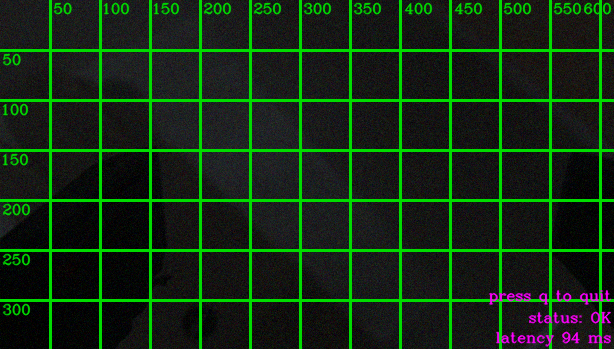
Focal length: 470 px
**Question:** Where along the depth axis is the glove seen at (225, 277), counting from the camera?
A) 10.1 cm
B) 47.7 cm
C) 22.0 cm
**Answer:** C) 22.0 cm

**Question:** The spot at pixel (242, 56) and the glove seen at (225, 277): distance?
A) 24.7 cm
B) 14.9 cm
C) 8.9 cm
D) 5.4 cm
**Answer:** B) 14.9 cm

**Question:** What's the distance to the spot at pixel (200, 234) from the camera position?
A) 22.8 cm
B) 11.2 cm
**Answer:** A) 22.8 cm

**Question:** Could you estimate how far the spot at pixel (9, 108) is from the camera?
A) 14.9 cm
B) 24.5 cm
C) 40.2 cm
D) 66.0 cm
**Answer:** B) 24.5 cm

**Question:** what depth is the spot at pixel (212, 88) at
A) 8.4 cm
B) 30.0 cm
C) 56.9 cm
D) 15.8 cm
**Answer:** B) 30.0 cm

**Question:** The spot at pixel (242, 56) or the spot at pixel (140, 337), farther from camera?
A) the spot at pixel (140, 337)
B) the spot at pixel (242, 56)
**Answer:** B) the spot at pixel (242, 56)

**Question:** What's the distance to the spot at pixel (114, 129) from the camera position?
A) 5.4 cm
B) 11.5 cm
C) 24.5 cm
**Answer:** C) 24.5 cm

